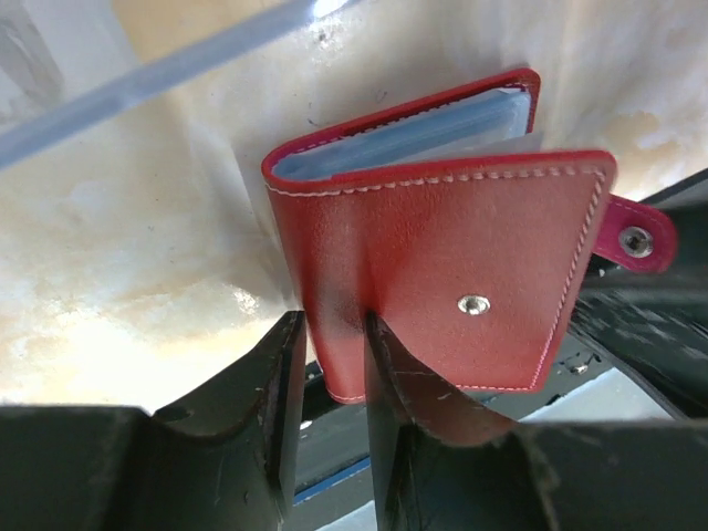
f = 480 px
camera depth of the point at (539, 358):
15.0 cm
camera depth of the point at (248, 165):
11.4 cm
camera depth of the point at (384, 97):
11.9 cm
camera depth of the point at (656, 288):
11.6 cm
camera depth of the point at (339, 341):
15.0 cm
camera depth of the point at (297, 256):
12.4 cm
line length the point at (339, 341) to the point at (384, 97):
7.4 cm
